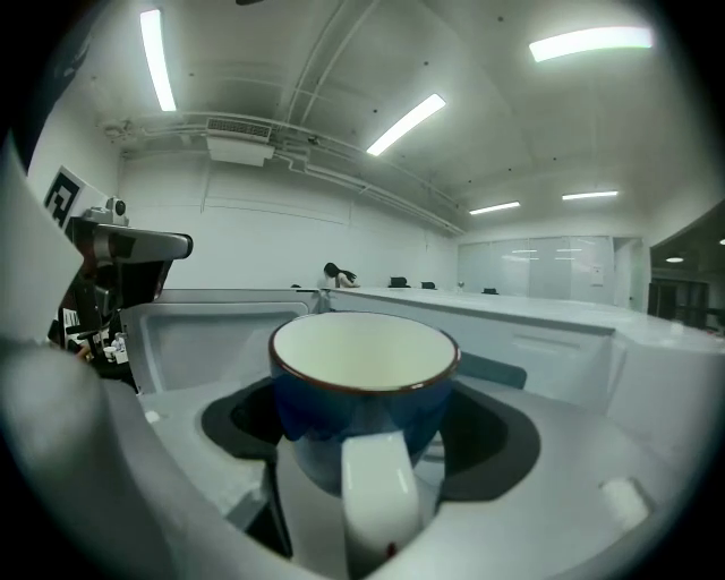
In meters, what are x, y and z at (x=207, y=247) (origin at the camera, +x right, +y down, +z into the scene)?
(-2.524, -0.673, 2.173)

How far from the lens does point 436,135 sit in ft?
8.065

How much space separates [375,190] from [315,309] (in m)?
3.475

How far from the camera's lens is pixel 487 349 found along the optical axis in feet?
0.329

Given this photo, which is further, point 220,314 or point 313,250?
point 313,250

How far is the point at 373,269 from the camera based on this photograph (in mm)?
3859

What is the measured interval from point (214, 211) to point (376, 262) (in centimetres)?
333.1

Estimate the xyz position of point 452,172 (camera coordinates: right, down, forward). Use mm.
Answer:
(2240, -2925, 3533)

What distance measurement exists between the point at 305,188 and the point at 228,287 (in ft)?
7.411

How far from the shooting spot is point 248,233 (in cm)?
250.4

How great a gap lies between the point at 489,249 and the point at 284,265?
5583 mm

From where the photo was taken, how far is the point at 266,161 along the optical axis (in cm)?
246.0

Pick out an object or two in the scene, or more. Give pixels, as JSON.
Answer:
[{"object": "cup", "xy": [363, 390]}, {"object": "white handle", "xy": [380, 510]}]

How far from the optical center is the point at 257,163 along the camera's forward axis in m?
2.198

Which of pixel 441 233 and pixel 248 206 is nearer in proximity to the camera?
pixel 248 206

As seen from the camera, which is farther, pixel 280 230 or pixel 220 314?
pixel 280 230

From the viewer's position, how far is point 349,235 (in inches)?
137.14

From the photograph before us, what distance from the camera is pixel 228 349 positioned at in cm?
23.4
